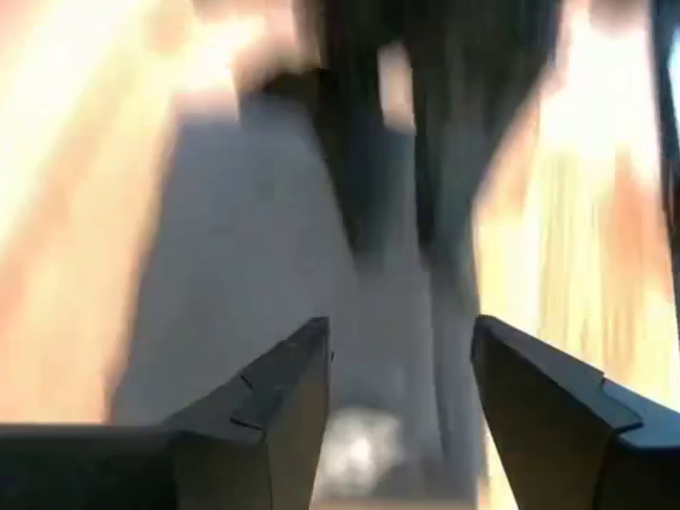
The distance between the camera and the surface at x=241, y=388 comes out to 0.07 m.
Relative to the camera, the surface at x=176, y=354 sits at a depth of 0.26 m.
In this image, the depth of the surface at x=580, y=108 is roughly 0.36 m.
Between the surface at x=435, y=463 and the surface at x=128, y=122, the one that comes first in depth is the surface at x=435, y=463.
